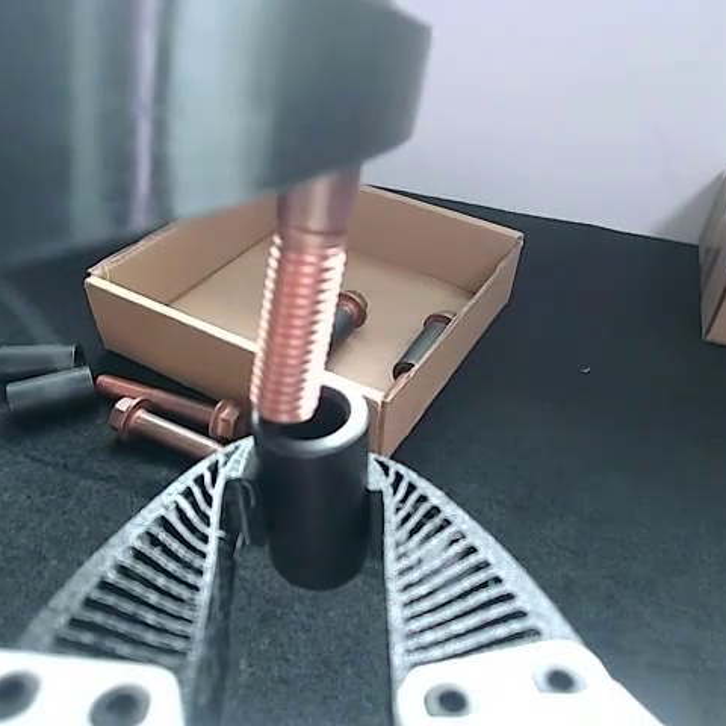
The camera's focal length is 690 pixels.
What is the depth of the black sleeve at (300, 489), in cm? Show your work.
Physical size: about 1.9 cm
Endpoints: (257, 491), (366, 487)
Size in pixels = sqrt((366 - 257)^2 + (491 - 487)^2) = 109 px
Distance from the camera = focal length * physical size / size in pixels = 690 * 1.9 / 109 = 12.0 cm
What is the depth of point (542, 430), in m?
0.310
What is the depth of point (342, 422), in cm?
11.9
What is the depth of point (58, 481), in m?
0.283
